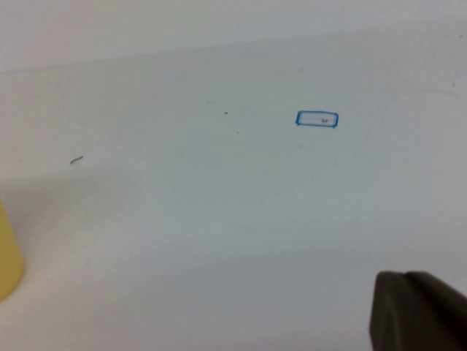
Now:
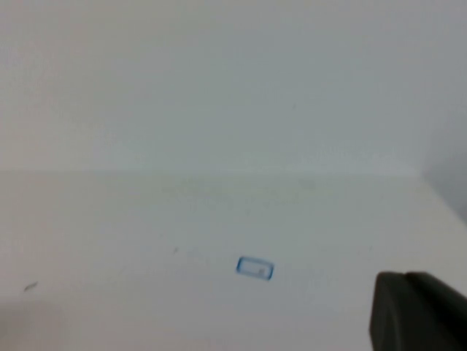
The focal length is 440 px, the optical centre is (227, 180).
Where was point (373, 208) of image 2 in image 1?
[450, 51]
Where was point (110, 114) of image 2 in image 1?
out of view
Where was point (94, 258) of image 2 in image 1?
[139, 130]
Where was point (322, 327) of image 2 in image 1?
[403, 163]
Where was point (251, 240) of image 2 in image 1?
[308, 96]
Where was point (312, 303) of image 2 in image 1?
[388, 143]
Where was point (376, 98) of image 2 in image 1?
out of view
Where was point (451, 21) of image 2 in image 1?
out of view
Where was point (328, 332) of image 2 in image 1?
[411, 167]
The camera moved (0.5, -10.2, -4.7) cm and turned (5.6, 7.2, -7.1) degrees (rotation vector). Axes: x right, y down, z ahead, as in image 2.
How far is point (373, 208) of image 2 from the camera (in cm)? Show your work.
Same point in image 1: (450, 51)
Lens distortion: small
Without the rotation = (450, 51) rotated by (-5.6, -7.2, 7.1) degrees = (391, 125)
Shift in y = 125 - 208 = -83 px
Pixels from centre = 125 - 180 = -55 px
Depth = (focal length · move down - pixels from centre · move ahead) / shift = (440 · (-10.2) - (-55) · (-4.7)) / (-83) = (-4488 - 258.5) / (-83) = -4746.5 / (-83) = 57.2 cm
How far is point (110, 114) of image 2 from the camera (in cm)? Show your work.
Same point in image 1: out of view, so can't triangulate
Depth by eye ≈ 54.2 cm
